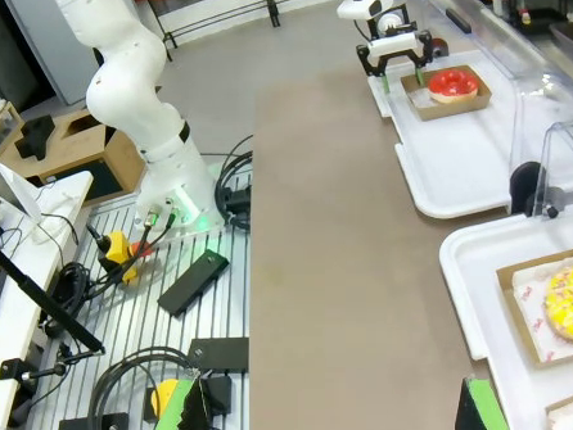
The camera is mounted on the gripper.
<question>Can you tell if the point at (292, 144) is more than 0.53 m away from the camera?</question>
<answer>Yes</answer>
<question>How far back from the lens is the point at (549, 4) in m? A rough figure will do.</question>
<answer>2.6 m</answer>
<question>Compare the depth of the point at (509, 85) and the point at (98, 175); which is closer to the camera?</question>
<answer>The point at (509, 85)</answer>
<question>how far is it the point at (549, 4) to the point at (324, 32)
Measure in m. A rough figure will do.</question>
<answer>1.7 m</answer>
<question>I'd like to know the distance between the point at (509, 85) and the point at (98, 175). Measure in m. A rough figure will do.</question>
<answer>2.3 m</answer>
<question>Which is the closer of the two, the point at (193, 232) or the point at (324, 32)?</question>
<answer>The point at (193, 232)</answer>
